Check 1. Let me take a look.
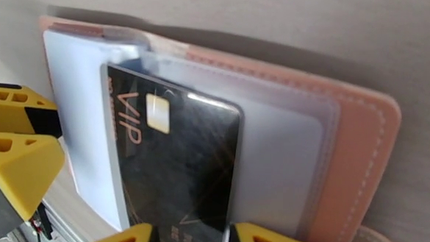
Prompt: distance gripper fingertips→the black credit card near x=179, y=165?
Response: 1.0in

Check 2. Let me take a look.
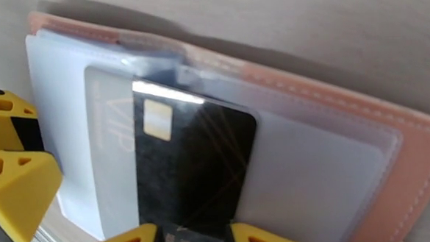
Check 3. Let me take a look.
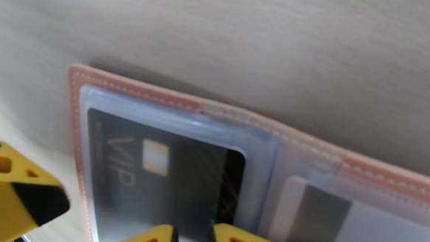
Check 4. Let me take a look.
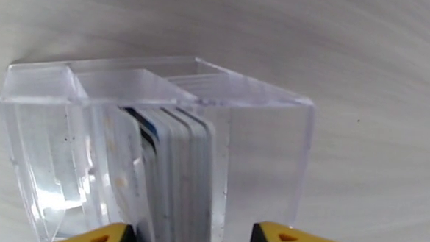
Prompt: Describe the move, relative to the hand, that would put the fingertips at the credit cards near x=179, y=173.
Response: 0.3in to the left, 1.4in up, 0.2in back

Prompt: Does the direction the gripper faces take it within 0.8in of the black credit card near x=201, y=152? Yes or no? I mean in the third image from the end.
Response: no

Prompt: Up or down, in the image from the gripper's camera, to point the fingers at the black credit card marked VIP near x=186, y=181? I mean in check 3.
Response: up

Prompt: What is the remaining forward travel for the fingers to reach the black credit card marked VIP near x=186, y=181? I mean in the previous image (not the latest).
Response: 0.4in

